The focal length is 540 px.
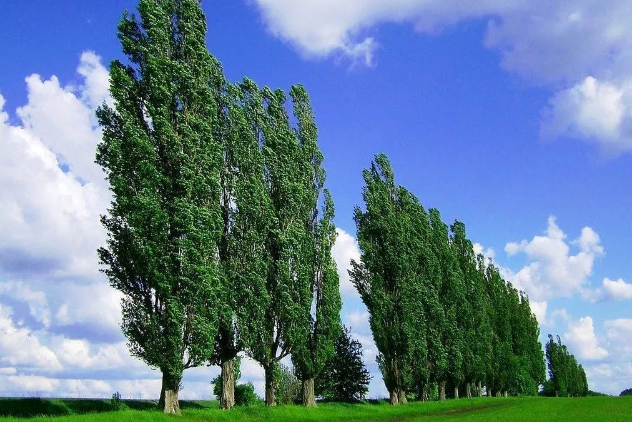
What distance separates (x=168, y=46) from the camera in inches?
1215

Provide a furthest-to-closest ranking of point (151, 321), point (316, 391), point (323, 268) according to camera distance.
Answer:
point (316, 391) > point (323, 268) > point (151, 321)

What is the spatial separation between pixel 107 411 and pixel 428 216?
47.4 metres

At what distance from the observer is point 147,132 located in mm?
29231

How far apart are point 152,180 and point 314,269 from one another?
49.9 ft

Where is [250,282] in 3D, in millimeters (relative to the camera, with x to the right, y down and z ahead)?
(-3941, 4298, 32578)

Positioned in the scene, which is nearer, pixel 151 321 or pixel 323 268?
pixel 151 321

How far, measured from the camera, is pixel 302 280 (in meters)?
36.1

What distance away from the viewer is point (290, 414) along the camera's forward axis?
30903mm

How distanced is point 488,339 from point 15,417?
6322 cm

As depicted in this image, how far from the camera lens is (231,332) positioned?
3162 centimetres

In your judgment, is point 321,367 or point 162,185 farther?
point 321,367

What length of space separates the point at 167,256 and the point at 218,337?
6.96 meters

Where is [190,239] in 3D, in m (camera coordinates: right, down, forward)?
(-6.49, 1.45, 28.13)

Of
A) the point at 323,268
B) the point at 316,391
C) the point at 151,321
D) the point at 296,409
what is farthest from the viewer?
the point at 316,391

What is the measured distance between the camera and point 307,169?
1576 inches

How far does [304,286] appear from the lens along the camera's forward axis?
118 feet

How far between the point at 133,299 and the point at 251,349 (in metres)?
8.19

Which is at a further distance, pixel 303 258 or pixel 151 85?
pixel 303 258

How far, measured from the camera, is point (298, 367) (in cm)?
3647

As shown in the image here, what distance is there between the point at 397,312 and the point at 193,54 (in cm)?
3024

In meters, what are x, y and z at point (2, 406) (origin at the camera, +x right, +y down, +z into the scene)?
(-15.12, 9.42, 26.32)

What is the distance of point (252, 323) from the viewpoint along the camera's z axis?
3241cm
